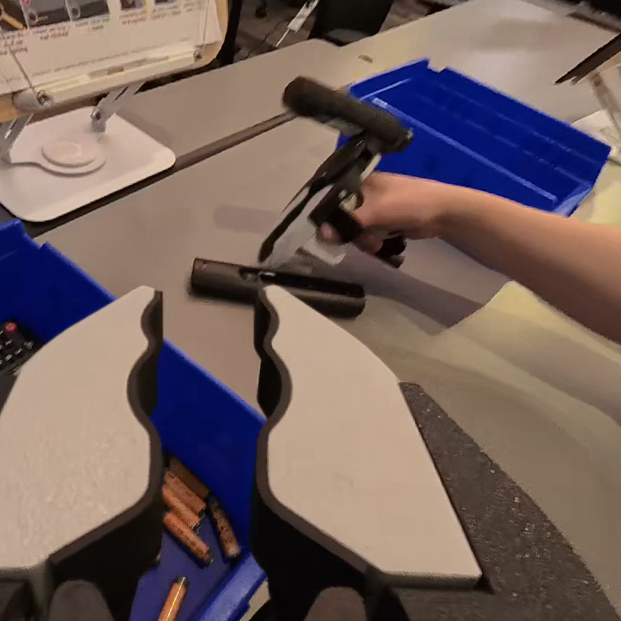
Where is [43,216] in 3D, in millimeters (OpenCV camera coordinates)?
(-284, -99, 488)

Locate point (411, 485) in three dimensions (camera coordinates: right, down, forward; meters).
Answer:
(0.014, 0.026, 0.078)

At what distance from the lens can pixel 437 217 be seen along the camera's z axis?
0.503m

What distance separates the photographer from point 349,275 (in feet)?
1.887

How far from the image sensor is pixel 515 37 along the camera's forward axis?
58.18 inches

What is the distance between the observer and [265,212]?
609 millimetres

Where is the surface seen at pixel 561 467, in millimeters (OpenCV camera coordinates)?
(204, 135, 482)

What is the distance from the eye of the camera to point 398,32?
4.188 feet

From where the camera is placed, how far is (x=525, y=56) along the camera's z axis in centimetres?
137.8

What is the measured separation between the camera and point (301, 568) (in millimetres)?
70

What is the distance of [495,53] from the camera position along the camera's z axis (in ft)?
4.385

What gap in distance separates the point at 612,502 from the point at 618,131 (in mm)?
843

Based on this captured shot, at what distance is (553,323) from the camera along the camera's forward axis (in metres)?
0.622
